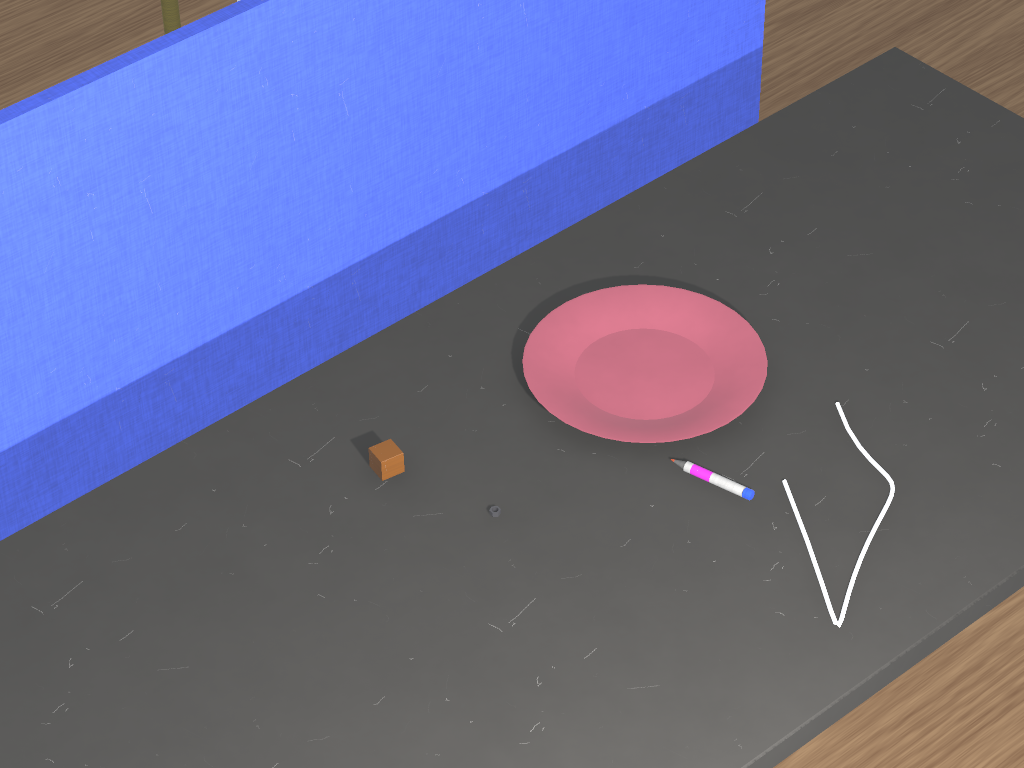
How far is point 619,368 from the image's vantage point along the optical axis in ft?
8.703

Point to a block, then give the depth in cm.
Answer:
(386, 459), 252.5 cm

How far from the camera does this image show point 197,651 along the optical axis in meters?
2.373

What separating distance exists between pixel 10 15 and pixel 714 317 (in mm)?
2124

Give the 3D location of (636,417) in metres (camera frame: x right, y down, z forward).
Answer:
(0.121, 0.033, 2.597)

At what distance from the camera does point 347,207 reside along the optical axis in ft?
9.576

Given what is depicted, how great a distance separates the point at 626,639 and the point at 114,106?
29.13 inches

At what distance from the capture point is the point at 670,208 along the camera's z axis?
285.7cm

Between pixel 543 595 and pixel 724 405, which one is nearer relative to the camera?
pixel 543 595

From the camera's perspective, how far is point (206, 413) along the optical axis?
2931 mm

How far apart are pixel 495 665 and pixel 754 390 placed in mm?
428

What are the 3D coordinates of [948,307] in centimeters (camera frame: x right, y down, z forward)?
(44.6, -7.8, 272.4)

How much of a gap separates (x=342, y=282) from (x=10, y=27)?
5.456 feet

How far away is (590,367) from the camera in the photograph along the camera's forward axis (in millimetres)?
2654

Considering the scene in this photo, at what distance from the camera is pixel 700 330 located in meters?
2.688

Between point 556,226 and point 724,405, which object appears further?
point 556,226

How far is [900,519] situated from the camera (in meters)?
2.489

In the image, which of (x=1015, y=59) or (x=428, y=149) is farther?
(x=1015, y=59)
